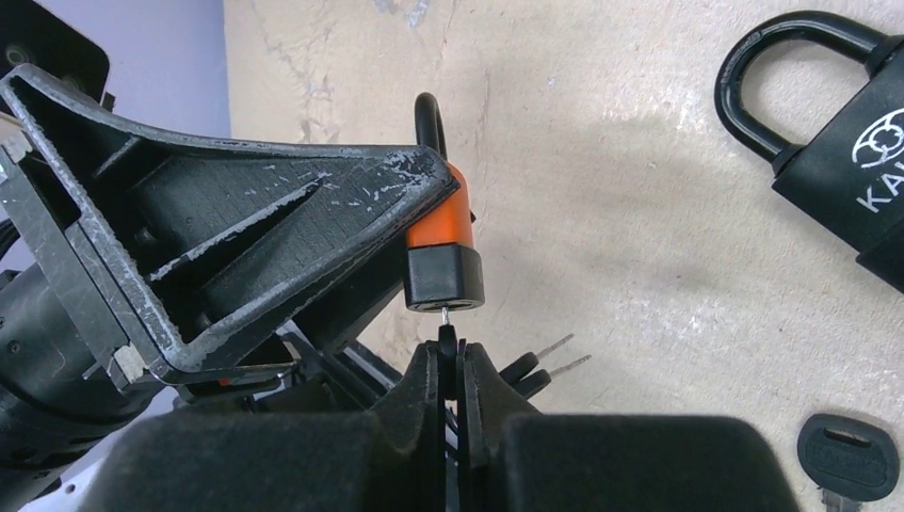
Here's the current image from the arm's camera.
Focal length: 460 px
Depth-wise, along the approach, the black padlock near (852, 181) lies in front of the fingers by 0.021m.
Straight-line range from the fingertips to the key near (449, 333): 0.014m.
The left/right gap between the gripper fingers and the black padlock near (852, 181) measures 0.111m right.
